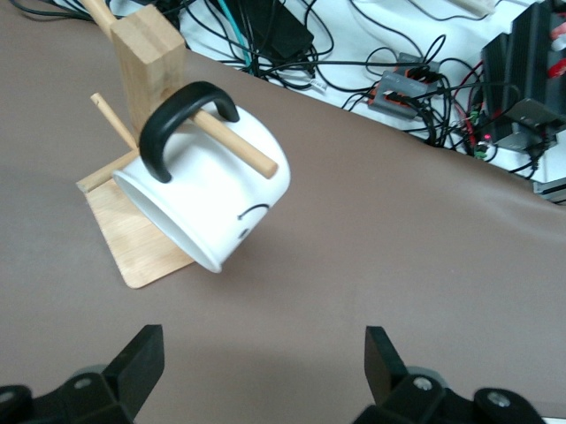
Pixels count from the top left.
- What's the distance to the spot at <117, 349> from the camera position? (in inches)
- 16.6 inches
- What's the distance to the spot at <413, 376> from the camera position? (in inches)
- 4.3 inches
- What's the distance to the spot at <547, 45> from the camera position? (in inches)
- 26.2 inches
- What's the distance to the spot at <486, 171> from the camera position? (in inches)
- 26.9 inches
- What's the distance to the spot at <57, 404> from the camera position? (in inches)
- 3.9 inches
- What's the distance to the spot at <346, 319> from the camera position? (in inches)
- 20.5 inches
